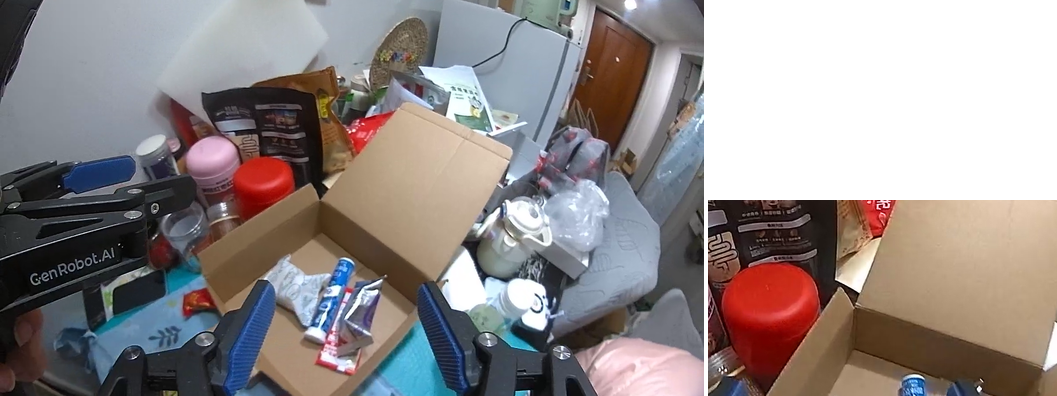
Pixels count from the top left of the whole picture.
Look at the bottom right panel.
Q: How far is the black bag at pixel [735, 227] to the red jar at pixel [772, 315]?
A: Roughly 12.2 centimeters.
Q: Tell me the width of the red jar at pixel [772, 315] in the real world.
A: Roughly 9.4 centimeters.
